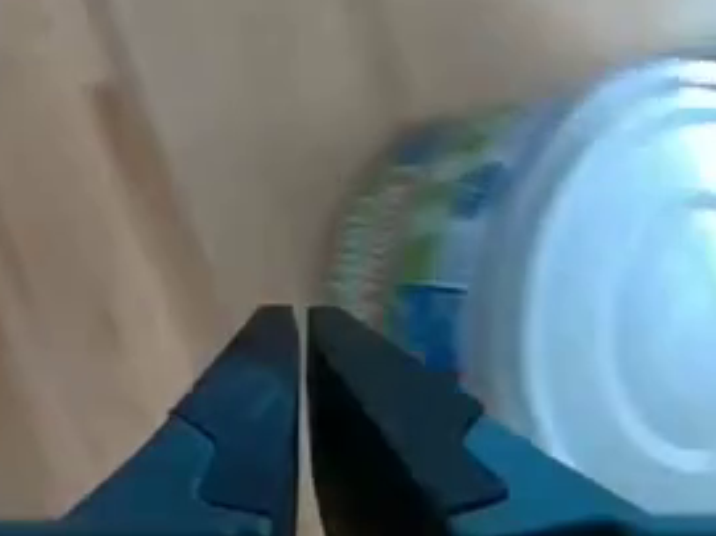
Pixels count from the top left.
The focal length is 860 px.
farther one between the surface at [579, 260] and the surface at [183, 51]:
The surface at [183, 51]
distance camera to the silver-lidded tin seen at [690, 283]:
14.3 cm
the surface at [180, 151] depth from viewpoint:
16.7 cm
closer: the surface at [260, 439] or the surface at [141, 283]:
The surface at [260, 439]
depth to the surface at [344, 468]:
8.7 cm
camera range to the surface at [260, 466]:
6.7 cm
